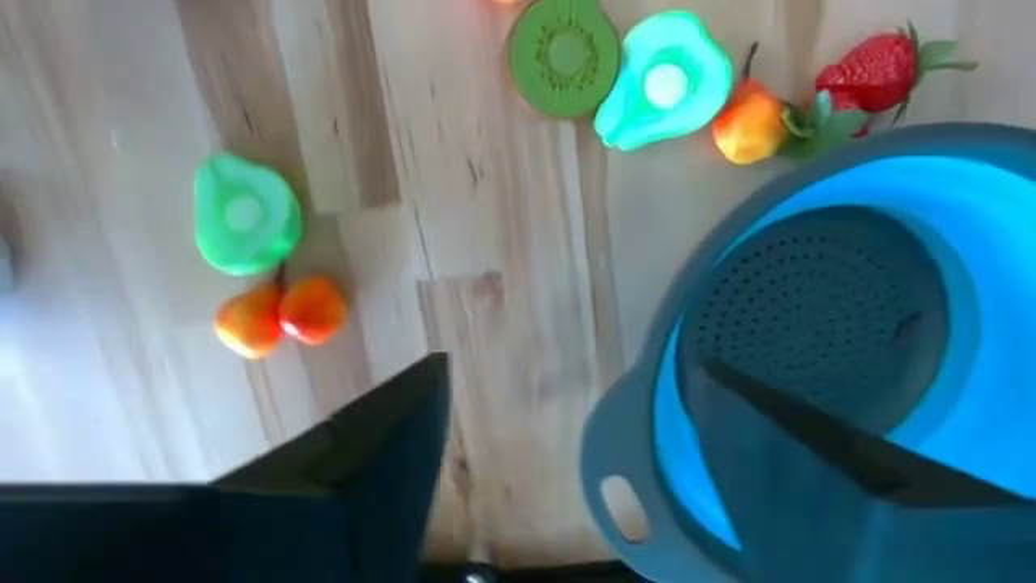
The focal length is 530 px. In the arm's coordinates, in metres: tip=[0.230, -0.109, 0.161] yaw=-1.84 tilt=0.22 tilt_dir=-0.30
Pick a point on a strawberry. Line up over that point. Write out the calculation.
Strawberry: pixel (876, 68)
Going straight down, the gripper lands at: (540, 292)
Gap right in the image ≈ 0.141 m
Gap up in the image ≈ 0.100 m
Image right, in the arm's axes = (cos(yaw), sin(yaw)) = (cos(-1.84), sin(-1.84)) = (-0.266, -0.964)
Image up, in the arm's axes = (-sin(yaw), cos(yaw)) = (0.964, -0.266)
Move = gap right · image right + gap up · image up = 0.141 · (-0.266, -0.964) + 0.100 · (0.964, -0.266) = (0.059, -0.163) m
Target = tip + move = (0.230, -0.109) + (0.059, -0.163) = (0.289, -0.272) m
Distance to move = √(0.059² + (-0.163)²) = 0.173 m
Lined up before the move (within 0.02 m)? 0.173 ≥ 0.02, so no
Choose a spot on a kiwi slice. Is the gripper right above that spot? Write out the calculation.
Kiwi slice: pixel (564, 59)
Going straight down, the gripper lands at: (540, 292)
Gap right in the image ≈ 0.008 m
Gap up in the image ≈ 0.101 m
Image right, in the arm's axes = (cos(yaw), sin(yaw)) = (cos(-1.84), sin(-1.84)) = (-0.266, -0.964)
Image up, in the arm's axes = (-sin(yaw), cos(yaw)) = (0.964, -0.266)
Move = gap right · image right + gap up · image up = 0.008 · (-0.266, -0.964) + 0.101 · (0.964, -0.266) = (0.095, -0.035) m
Target = tip + move = (0.230, -0.109) + (0.095, -0.035) = (0.325, -0.144) m
Distance to move = √(0.095² + (-0.035)²) = 0.101 m
Lined up (within 0.02 m)? 0.101 ≥ 0.02, so no
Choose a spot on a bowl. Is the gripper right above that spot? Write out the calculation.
Bowl: pixel (842, 308)
Going straight down, the gripper lands at: (540, 292)
Gap right in the image ≈ 0.154 m
Gap up in the image ≈ -0.007 m
Image right, in the arm's axes = (cos(yaw), sin(yaw)) = (cos(-1.84), sin(-1.84)) = (-0.266, -0.964)
Image up, in the arm's axes = (-sin(yaw), cos(yaw)) = (0.964, -0.266)
Move = gap right · image right + gap up · image up = 0.154 · (-0.266, -0.964) + (-0.007) · (0.964, -0.266) = (-0.048, -0.147) m
Target = tip + move = (0.230, -0.109) + (-0.048, -0.147) = (0.182, -0.256) m
Distance to move = √((-0.048)² + (-0.147)²) = 0.155 m
Lined up (within 0.02 m)? 0.155 ≥ 0.02, so no
